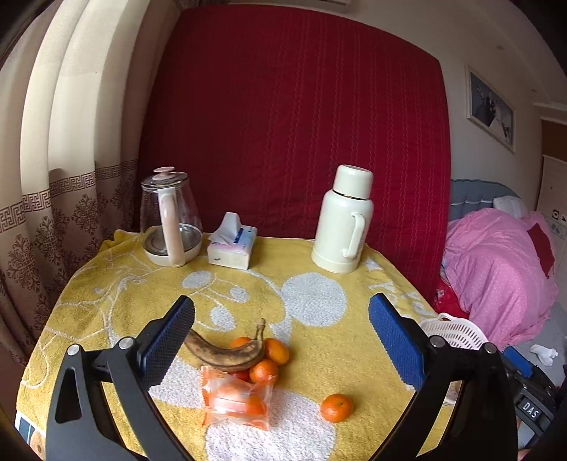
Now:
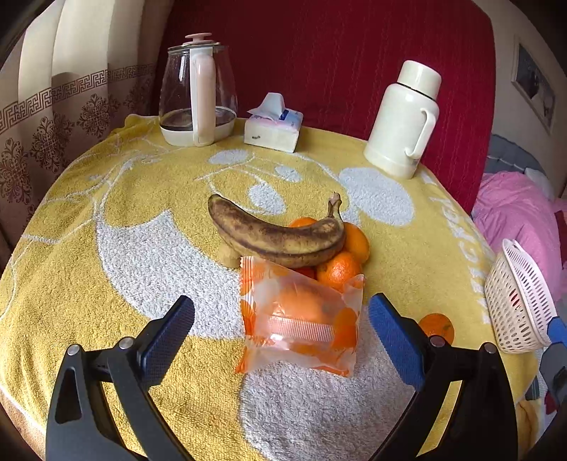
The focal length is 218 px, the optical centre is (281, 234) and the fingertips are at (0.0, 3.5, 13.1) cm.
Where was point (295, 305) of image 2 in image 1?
[227, 393]
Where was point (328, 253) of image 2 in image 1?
[251, 363]
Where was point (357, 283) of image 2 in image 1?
[265, 381]
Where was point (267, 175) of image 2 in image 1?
[223, 298]
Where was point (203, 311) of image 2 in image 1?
[184, 393]
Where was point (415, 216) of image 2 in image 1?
[347, 312]
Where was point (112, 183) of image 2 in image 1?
[113, 300]
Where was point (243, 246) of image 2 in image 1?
[201, 360]
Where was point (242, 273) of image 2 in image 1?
[203, 374]
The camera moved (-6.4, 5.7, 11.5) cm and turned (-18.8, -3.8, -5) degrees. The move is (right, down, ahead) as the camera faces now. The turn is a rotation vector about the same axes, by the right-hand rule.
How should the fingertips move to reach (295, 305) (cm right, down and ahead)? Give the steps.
In image 1: (227, 393)
Lens distortion: too large to triangulate
Estimated depth: about 11.7 cm
Right of the camera: about 0.8 cm
Down from the camera: about 4.0 cm
Offset = (right, down, depth) - fingertips = (0.8, 4.0, 11.7) - (0.0, 3.5, 13.1) = (0.8, 0.5, -1.4) cm
Would closing now pinch that exact spot? yes
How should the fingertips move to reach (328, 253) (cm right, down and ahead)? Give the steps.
In image 1: (251, 363)
Lens distortion: too large to triangulate
Estimated depth: about 15.2 cm
Right of the camera = (x - centre x) * depth / focal length = (328 - 281) * 15.2 / 218 = 3.3 cm
Down from the camera = (y - centre y) * depth / focal length = (253 - 234) * 15.2 / 218 = 1.3 cm
Offset = (right, down, depth) - fingertips = (3.3, 1.3, 15.2) - (0.0, 3.5, 13.1) = (3.3, -2.2, 2.1) cm
Would closing now pinch that exact spot? no
